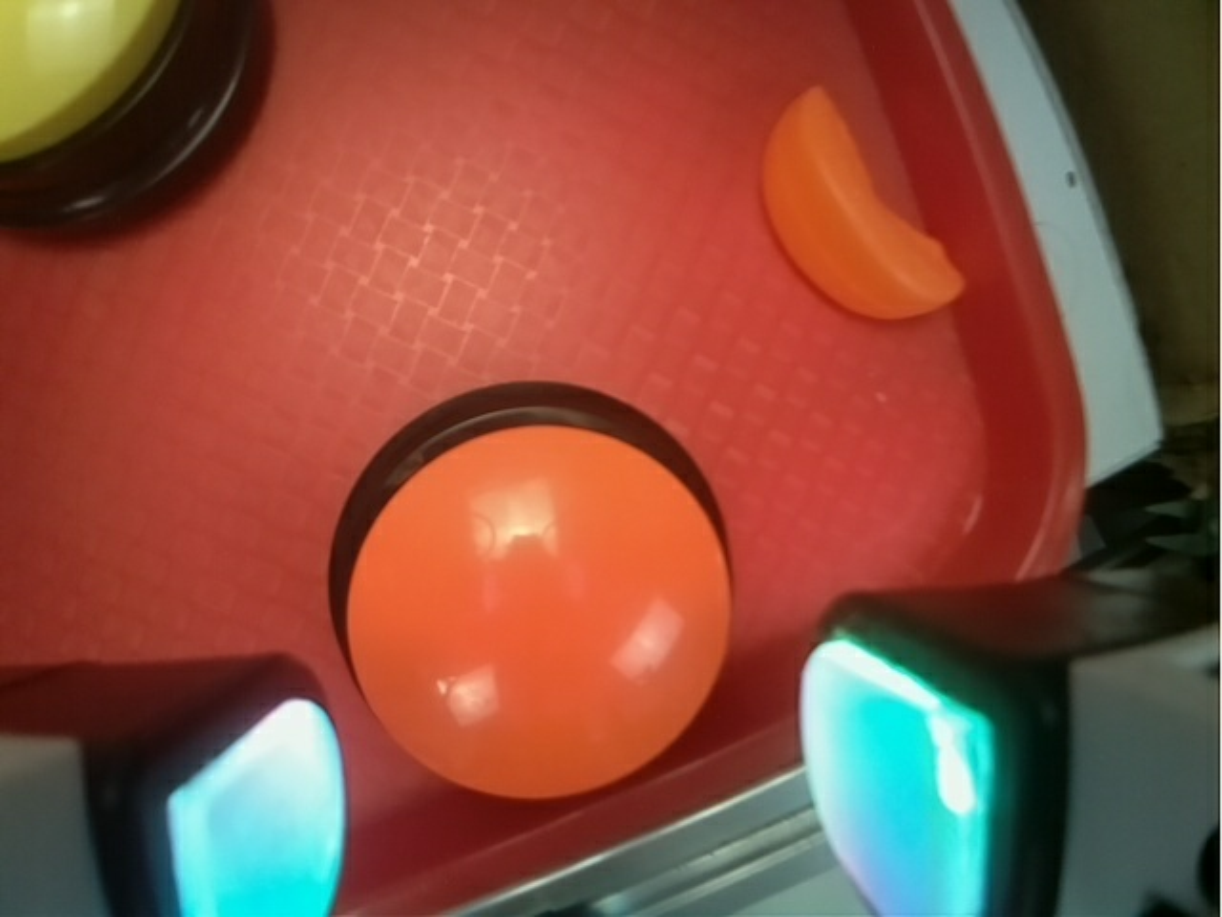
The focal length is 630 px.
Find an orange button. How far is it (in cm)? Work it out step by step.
Position in the image: (537, 606)
Edges: (346, 613), (730, 613)
Size in the image = 730 - 346 = 384 px
Real size ~ 6.8 cm
Distance = focal length * real size / size in the image = 630 * 6.8 / 384 = 11.2 cm
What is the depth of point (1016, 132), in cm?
15.0
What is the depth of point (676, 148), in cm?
13.6
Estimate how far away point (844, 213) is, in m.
0.123
